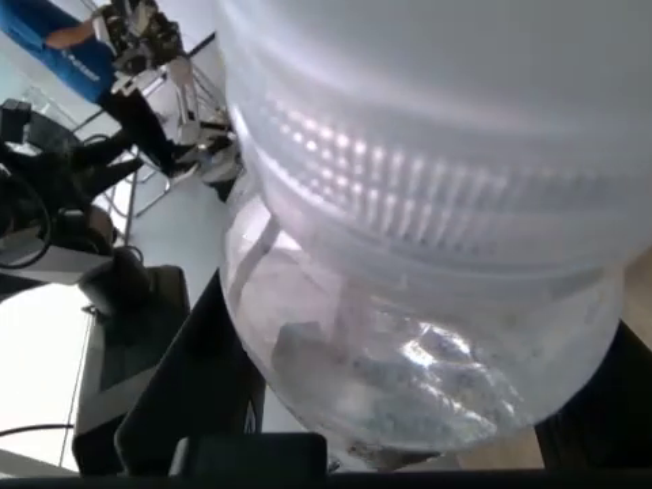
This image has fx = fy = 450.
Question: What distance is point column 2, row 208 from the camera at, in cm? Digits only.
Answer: 50.2

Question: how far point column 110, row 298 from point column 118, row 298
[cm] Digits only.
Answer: 1.0

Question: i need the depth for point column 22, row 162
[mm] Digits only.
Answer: 499

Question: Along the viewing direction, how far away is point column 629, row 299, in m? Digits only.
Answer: 0.381

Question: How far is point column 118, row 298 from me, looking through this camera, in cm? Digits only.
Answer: 60.2

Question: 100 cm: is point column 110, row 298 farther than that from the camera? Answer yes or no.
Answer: No.

